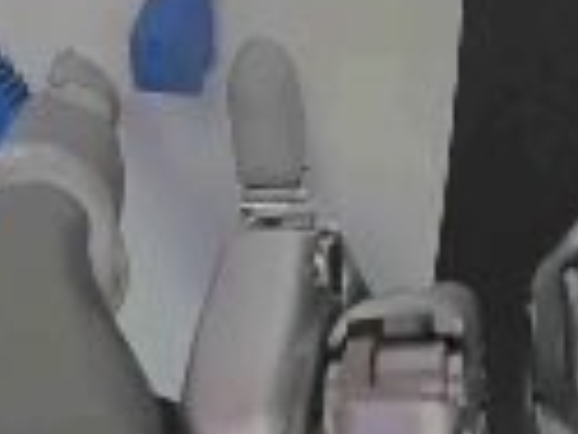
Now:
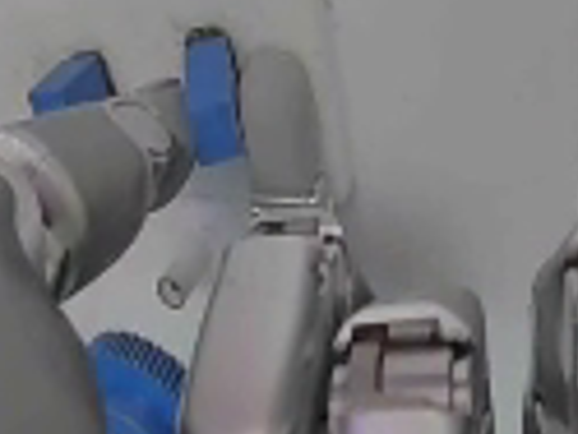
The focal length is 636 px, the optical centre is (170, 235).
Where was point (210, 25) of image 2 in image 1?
out of view
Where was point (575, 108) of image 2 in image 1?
out of view
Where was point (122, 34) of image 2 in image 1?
out of view
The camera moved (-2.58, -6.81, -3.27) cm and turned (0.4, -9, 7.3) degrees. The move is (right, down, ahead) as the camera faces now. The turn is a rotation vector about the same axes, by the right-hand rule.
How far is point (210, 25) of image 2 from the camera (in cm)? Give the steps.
Same point in image 1: out of view, so can't triangulate
Depth by eye ≈ 13.1 cm
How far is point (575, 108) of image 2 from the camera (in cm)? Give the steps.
Same point in image 1: out of view, so can't triangulate
Depth by eye ≈ 10.5 cm
